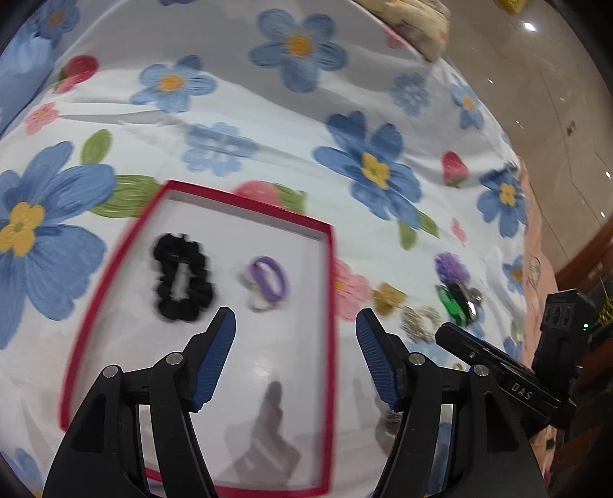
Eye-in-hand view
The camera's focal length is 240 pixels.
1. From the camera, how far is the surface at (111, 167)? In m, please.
0.222 meters
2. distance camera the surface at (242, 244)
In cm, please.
25.8 centimeters
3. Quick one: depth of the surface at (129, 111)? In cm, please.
25.3 centimeters
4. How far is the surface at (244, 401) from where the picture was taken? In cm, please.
16.5 centimeters
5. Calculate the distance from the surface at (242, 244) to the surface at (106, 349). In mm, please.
181 millimeters
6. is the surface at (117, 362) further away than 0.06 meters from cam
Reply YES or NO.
YES
